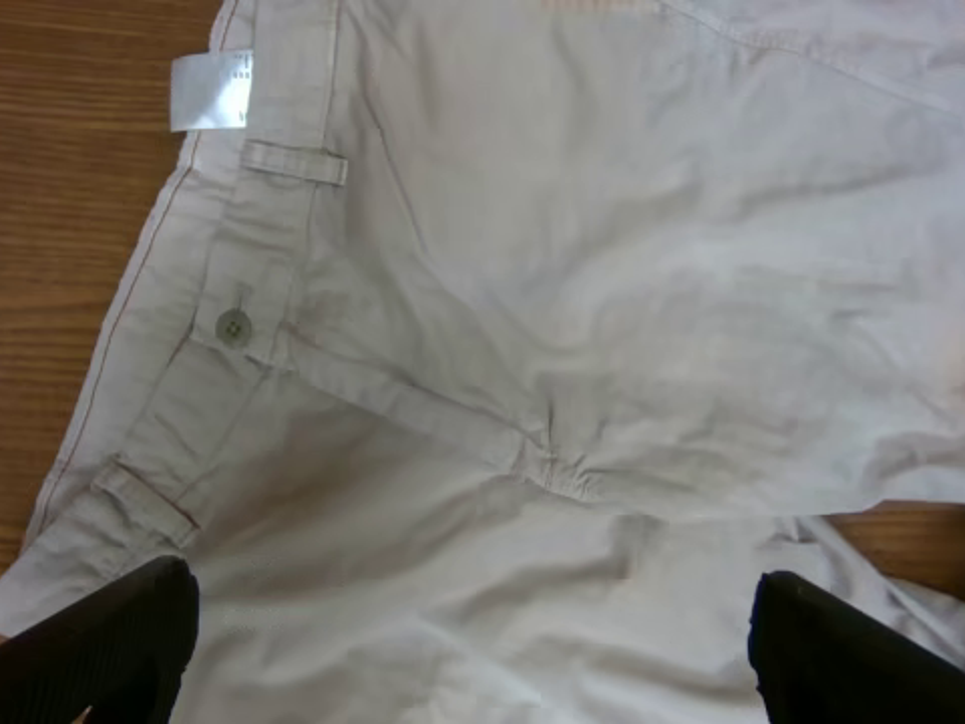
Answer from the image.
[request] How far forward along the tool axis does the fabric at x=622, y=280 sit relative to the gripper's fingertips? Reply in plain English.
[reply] Looking down the gripper's axis, the fingertips are behind the fabric at x=622, y=280 by 26.5 cm.
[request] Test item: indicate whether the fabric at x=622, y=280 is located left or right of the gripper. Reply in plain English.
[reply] To bring the tool in line with the fabric at x=622, y=280, nudge it right.
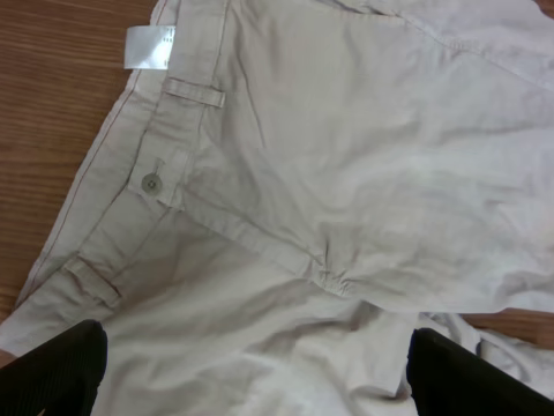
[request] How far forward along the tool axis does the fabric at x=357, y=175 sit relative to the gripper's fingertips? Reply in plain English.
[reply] Looking down the gripper's axis, the fingertips are behind the fabric at x=357, y=175 by 26.3 cm.
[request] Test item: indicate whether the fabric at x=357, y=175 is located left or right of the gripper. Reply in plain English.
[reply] To bring the tool in line with the fabric at x=357, y=175, nudge it right.
